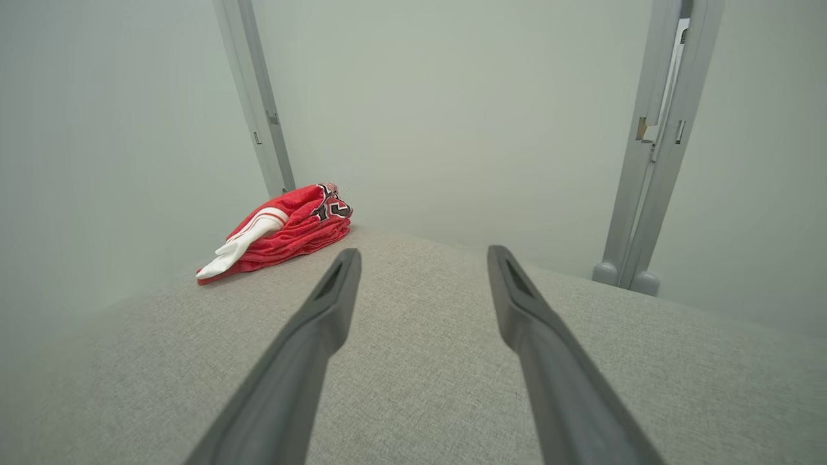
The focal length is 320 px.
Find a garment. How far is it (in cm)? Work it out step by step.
Position in the image: (300, 221)
Opposite edges: (218, 249), (348, 206)
Span in pixels = sqrt((348 - 218)^2 + (249 - 206)^2) = 137 px
Real span: about 18.7 cm
Depth = focal length * real span / span in pixels = 320 * 18.7 / 137 = 43.7 cm
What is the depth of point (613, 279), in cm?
59.6
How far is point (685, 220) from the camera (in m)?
0.501
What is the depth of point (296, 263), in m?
0.421
